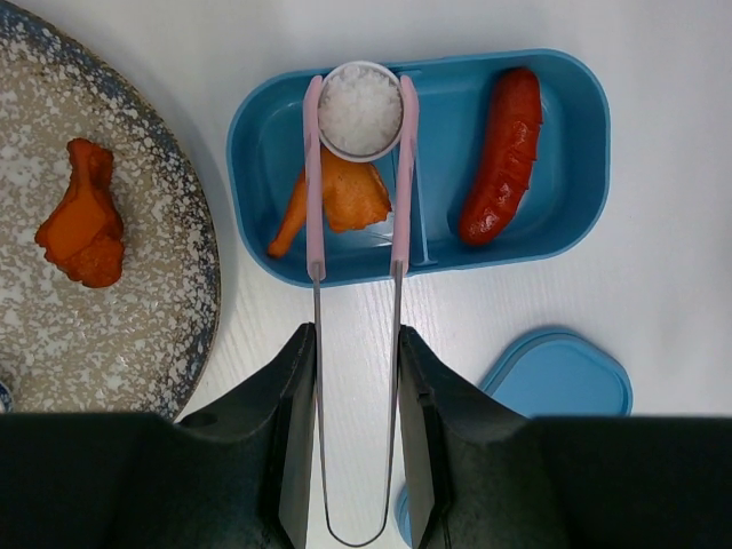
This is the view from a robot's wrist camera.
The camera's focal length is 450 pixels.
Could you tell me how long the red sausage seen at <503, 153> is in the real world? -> 0.09 m.
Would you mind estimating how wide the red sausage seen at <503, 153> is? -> 0.03 m.
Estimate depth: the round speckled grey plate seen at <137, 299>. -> 0.25 m.
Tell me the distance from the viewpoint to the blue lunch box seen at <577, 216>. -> 0.24 m.
